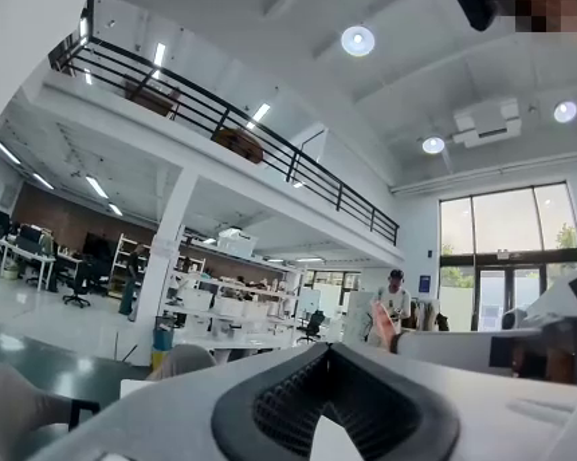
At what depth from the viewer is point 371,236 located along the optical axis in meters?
4.233

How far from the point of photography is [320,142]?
14.666 feet

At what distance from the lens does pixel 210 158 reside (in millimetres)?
2601

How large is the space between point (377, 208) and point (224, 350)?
4.795 m

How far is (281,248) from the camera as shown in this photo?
21.167 feet

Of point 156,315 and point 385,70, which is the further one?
point 385,70

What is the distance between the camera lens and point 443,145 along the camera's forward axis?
3.646m

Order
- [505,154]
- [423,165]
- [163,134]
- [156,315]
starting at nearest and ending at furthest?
[156,315] → [163,134] → [505,154] → [423,165]

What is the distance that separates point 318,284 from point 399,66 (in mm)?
7095

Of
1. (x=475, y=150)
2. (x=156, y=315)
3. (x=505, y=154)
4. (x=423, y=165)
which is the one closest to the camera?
(x=156, y=315)

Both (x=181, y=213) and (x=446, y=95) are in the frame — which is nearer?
(x=181, y=213)

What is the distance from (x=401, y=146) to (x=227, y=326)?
6.148m

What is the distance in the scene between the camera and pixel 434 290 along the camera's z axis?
4.086 metres

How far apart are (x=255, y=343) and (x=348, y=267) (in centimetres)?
436.5

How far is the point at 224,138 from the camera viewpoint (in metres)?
3.167

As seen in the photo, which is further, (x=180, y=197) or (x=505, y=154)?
(x=505, y=154)

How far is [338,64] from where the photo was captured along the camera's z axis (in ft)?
12.658

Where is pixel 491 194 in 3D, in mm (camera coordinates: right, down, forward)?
(5333, -1099, 3753)

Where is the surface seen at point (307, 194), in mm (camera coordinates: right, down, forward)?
(310, -591, 3334)

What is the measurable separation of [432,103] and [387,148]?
73.99 inches

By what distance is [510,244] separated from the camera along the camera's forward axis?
3.065 m

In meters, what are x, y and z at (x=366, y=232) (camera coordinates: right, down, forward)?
(1.691, 0.029, 4.173)

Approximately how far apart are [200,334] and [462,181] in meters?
6.635
